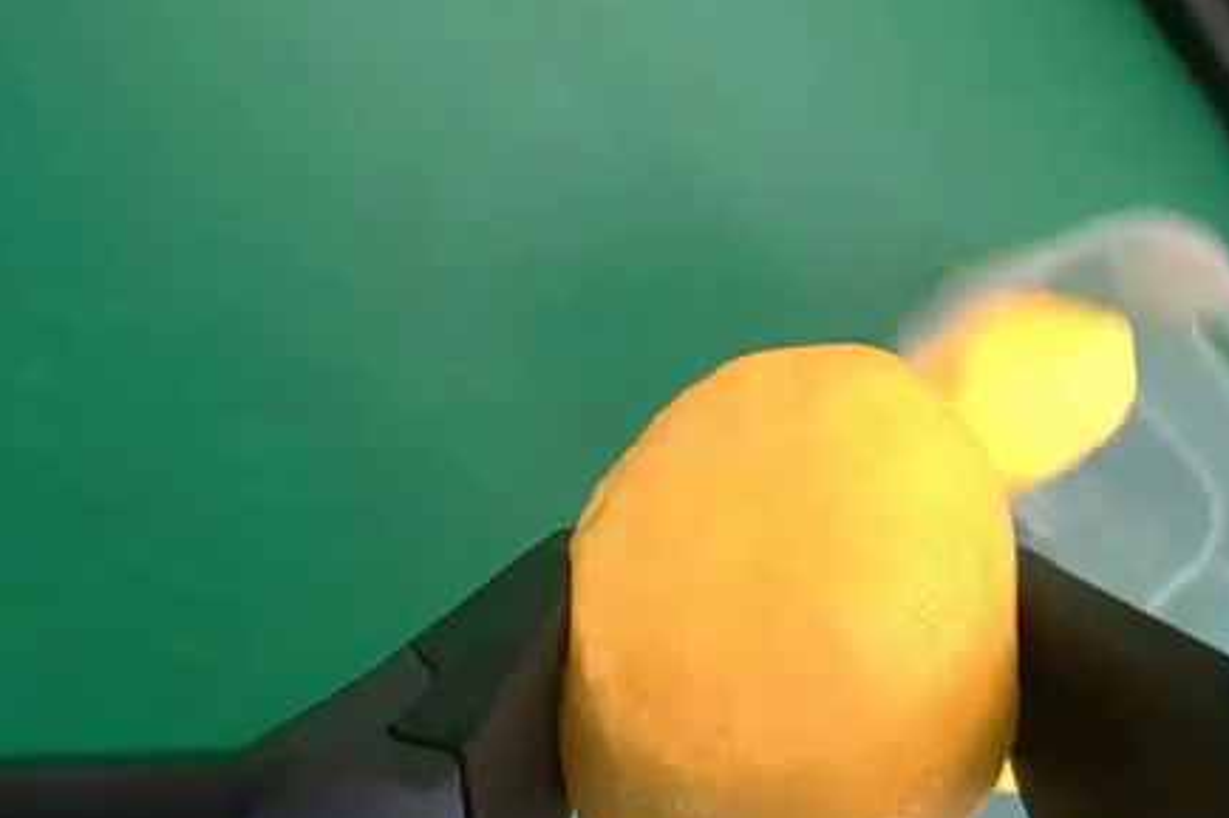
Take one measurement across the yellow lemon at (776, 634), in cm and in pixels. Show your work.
True span ≈ 4.1 cm
Opposite edges: (570, 634), (1015, 634)
Apparent span = 1015 - 570 = 445 px
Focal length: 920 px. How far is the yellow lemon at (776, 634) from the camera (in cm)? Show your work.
Distance from the camera = focal length × true span / apparent span = 920 × 4.1 / 445 = 8.5 cm
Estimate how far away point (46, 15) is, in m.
0.24
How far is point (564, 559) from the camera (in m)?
0.10
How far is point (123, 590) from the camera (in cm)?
27.0
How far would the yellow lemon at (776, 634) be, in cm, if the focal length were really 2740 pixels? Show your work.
Distance from the camera = focal length × true span / apparent span = 2740 × 4.1 / 445 = 25.2 cm
